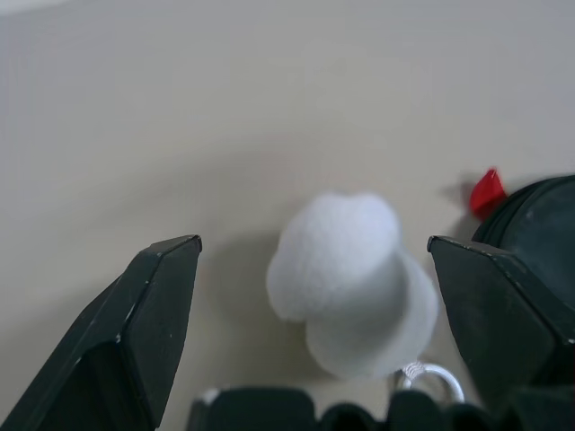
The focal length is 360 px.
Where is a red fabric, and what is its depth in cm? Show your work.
Location: (488, 193)
Edge pixels: (471, 210), (500, 181)
Size in pixels = √((500 − 471)² + (210 − 181)²) = 41 px
Real size ≈ 1.9 cm
Depth = focal length × real size ÷ size in pixels = 360 × 1.9 ÷ 41 = 16.7 cm
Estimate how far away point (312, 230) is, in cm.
10.7
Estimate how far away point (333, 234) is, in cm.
10.5
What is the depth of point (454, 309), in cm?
8.8
